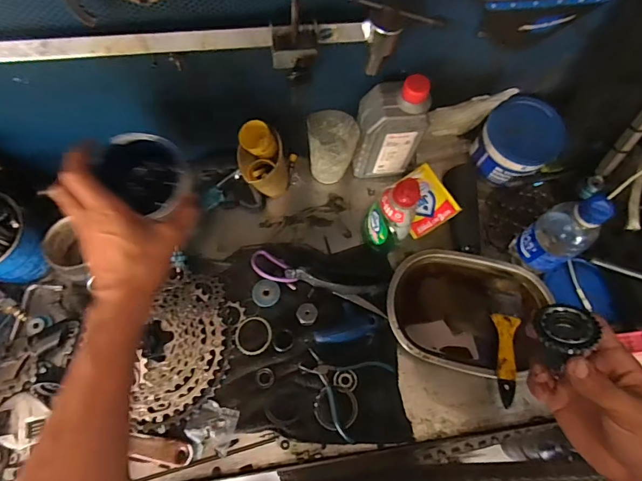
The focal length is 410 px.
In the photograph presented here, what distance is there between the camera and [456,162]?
0.65 metres

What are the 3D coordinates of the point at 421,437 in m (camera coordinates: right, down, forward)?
(0.124, 0.244, 0.508)

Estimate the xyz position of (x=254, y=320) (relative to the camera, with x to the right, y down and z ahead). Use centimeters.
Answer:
(-8.8, 10.5, 54.2)

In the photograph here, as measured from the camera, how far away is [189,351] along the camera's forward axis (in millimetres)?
512

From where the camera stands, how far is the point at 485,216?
608 mm

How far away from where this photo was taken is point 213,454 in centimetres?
48.5

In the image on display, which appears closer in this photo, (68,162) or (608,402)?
(608,402)

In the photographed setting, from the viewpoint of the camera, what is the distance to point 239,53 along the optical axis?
45.1 centimetres

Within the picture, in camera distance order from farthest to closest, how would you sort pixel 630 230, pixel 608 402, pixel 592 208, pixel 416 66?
pixel 630 230 → pixel 416 66 → pixel 592 208 → pixel 608 402

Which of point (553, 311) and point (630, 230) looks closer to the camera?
point (553, 311)

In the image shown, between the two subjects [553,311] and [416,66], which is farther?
[416,66]

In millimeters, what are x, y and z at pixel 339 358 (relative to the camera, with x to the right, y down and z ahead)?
(24, 151, 524)

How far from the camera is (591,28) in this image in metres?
0.47

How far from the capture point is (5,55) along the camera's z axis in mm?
366

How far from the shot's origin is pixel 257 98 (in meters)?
0.50

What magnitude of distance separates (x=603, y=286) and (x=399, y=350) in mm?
297

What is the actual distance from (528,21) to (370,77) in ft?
0.56

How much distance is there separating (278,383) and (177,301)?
0.17 meters

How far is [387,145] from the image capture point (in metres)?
0.54

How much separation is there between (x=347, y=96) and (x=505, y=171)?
0.819ft

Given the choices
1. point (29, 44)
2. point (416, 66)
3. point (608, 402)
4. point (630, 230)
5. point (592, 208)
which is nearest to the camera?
point (608, 402)

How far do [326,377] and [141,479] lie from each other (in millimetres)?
249

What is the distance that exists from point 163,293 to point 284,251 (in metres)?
0.17
